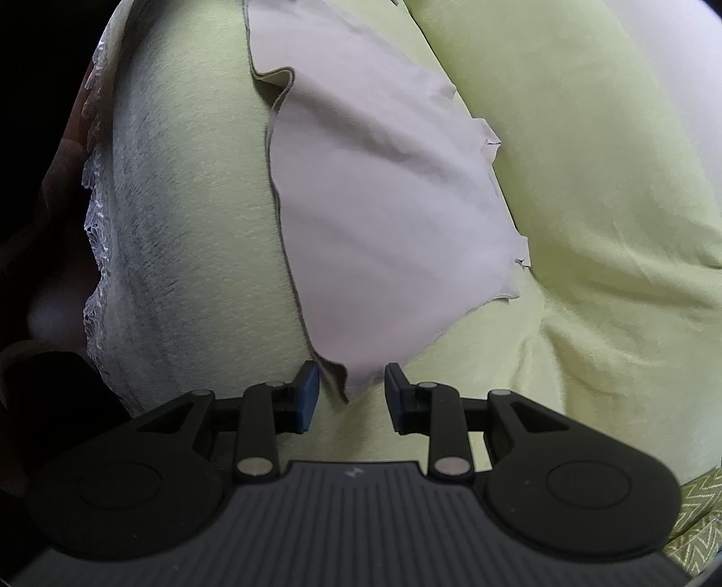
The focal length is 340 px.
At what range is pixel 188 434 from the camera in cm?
6.5

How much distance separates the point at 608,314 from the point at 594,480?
20.01 inches

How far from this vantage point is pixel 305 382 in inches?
4.55

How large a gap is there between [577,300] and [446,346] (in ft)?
1.13

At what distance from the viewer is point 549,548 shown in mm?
33

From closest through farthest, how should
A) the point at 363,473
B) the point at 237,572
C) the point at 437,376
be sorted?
the point at 237,572 → the point at 363,473 → the point at 437,376

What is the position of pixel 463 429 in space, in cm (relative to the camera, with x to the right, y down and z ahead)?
(2.6, 3.2, 7.5)

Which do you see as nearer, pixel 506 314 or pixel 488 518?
pixel 488 518

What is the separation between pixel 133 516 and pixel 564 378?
1.838 feet

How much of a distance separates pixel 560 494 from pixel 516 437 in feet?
0.07

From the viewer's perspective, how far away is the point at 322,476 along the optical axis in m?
0.06

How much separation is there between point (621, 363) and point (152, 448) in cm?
55.8

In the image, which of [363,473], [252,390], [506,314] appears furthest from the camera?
[506,314]

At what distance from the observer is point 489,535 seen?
0.04 m

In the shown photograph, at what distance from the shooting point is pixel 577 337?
445 mm

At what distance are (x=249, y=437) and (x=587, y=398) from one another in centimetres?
53.4

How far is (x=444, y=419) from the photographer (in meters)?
0.08

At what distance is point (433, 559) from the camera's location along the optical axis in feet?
0.11

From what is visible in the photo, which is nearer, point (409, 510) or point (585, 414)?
point (409, 510)

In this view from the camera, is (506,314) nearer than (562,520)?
No

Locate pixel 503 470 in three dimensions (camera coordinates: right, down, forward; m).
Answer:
(0.027, 0.032, 0.053)

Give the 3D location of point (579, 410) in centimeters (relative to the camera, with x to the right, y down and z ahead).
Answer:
(35.1, 17.8, 43.0)

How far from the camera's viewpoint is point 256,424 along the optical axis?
7.6 cm
